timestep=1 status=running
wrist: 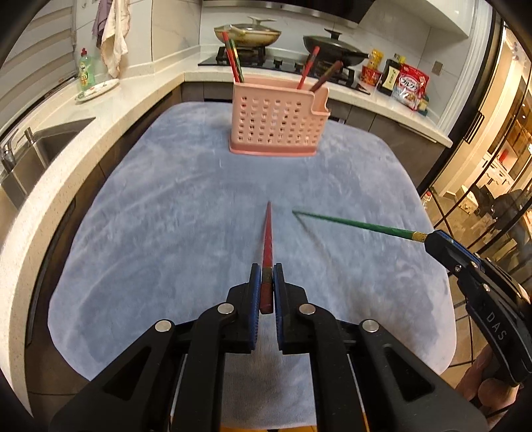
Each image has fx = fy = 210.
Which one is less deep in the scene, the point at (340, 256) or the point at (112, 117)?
the point at (340, 256)
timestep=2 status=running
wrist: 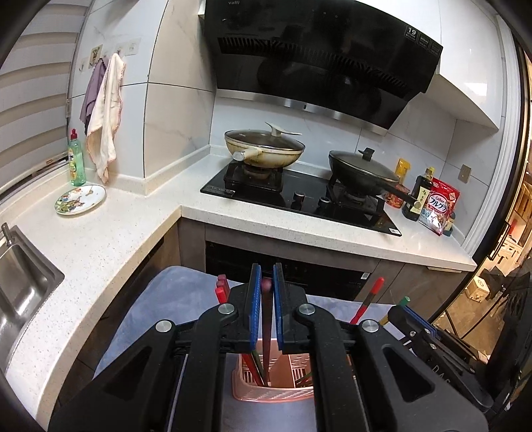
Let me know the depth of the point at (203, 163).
~93.6 cm
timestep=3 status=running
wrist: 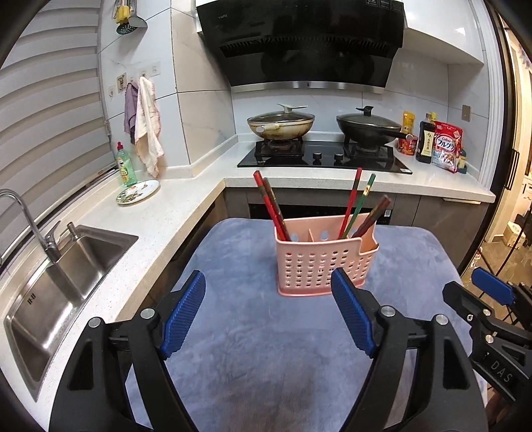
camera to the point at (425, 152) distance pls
~79.8 cm
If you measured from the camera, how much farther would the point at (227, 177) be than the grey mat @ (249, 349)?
~47.2 cm
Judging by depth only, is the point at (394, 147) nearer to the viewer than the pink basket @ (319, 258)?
no
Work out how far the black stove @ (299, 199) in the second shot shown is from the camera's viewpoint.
~69.8 cm
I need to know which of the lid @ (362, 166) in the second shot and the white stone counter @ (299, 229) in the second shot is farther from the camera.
the lid
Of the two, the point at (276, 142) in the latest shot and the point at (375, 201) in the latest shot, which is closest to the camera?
the point at (375, 201) in the latest shot
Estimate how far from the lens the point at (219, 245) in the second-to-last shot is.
~65.8 cm
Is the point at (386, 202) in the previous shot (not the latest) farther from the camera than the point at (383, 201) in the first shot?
yes
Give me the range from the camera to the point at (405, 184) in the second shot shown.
~104.4 cm
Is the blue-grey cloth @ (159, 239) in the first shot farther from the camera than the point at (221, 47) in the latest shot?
no
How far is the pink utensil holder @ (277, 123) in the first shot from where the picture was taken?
~34.8 cm
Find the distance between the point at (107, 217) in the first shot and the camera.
~25.9 cm
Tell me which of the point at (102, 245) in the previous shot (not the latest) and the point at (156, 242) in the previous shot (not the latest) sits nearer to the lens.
the point at (102, 245) in the previous shot (not the latest)
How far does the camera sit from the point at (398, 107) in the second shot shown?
~71.2 cm
